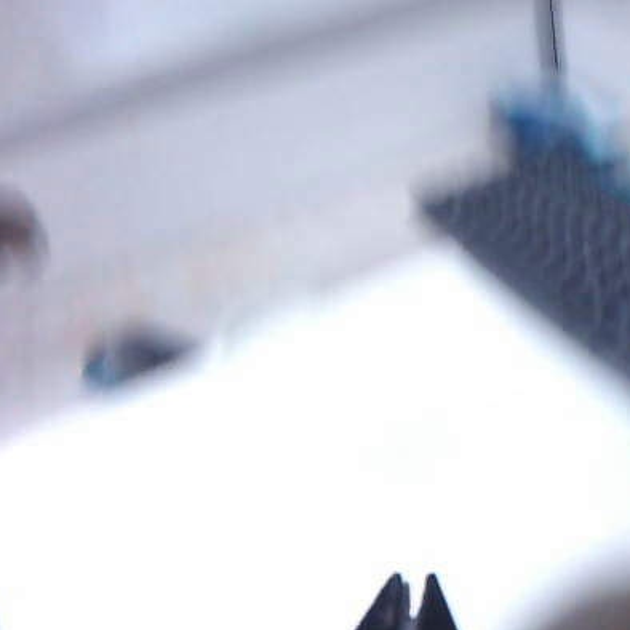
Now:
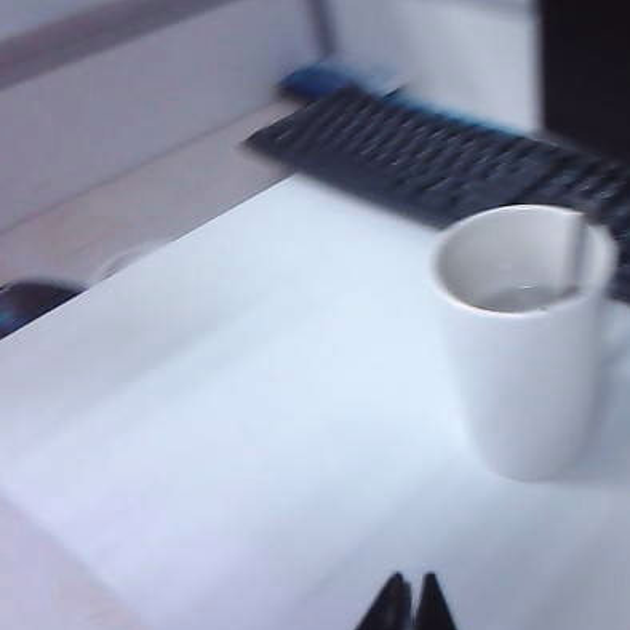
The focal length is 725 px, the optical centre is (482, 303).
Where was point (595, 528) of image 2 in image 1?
out of view
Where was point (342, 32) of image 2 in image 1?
[576, 54]
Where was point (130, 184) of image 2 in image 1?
[299, 215]
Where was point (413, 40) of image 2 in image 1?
out of view
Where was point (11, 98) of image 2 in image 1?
[181, 111]
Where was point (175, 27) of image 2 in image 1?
[375, 40]
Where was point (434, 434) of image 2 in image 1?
out of view
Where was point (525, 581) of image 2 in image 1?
out of view
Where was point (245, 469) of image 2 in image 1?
out of view
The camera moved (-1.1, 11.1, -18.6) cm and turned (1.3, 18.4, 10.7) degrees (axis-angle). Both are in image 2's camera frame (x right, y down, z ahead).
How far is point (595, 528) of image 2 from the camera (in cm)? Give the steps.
Match in image 1: out of view, so can't triangulate
Depth ≈ 35.7 cm
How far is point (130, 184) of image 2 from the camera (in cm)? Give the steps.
Match in image 1: (299, 215)
Lens distortion: small
Without the rotation = (299, 215) rotated by (-1.3, -18.4, -10.7) degrees = (6, 284)
Shift in x = 6 - 130 = -124 px
Pixels from centre = 6 - 482 = -476 px
Depth = (focal length × move right - pixels from centre × move ahead) / shift = (725 × (-1.1) - (-476) × (-18.6)) / (-124) = (-797.5 - 8853.6) / (-124) = -9651.1 / (-124) = 77.8 cm
